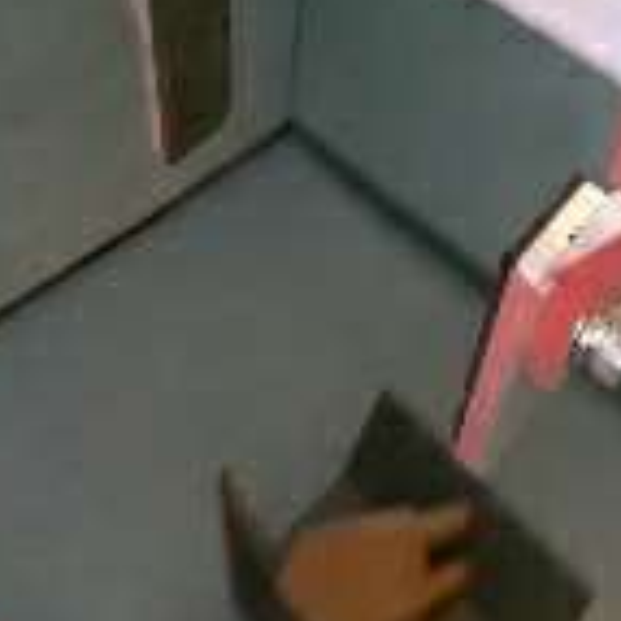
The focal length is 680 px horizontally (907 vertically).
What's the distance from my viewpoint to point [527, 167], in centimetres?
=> 43.1 centimetres
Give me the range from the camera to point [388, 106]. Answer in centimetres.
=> 48.6 centimetres
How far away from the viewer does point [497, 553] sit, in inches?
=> 11.9 inches
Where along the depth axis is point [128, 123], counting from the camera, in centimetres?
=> 45.9 centimetres
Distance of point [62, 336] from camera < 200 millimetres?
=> no
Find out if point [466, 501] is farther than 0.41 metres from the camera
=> no
